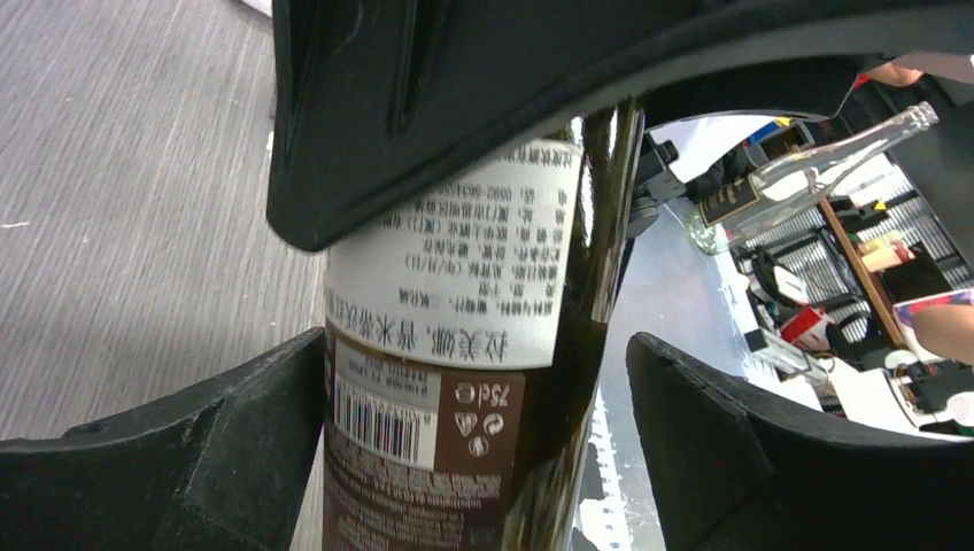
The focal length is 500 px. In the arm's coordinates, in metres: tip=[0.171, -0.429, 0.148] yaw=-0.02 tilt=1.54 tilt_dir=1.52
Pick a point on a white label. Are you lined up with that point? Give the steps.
White label: at (448, 276)
Spot straight below the gripper: (303, 452)
Offset right in the picture ≈ -0.040 m (measured in the arm's xy plane; from this camera angle, the point appears right of the landing spot)
Offset up in the picture ≈ -0.020 m (measured in the arm's xy plane; from this camera angle, the point appears above the landing spot)
Picture right, in the arm's axes = (cos(yaw), sin(yaw)) = (cos(-0.02), sin(-0.02)) = (1.000, -0.020)
Picture up, in the arm's axes = (-sin(yaw), cos(yaw)) = (0.020, 1.000)
Move = offset right * picture right + offset up * picture up = -0.040 * (1.000, -0.020) + (-0.020) * (0.020, 1.000) = (-0.040, -0.019) m
Target = tip + move = (0.171, -0.429) + (-0.040, -0.019) = (0.131, -0.448) m
Distance to move = sqrt((-0.040)^2 + (-0.019)^2) = 0.044 m
Lined up (within 0.02 m)? 0.044 >= 0.02, so no
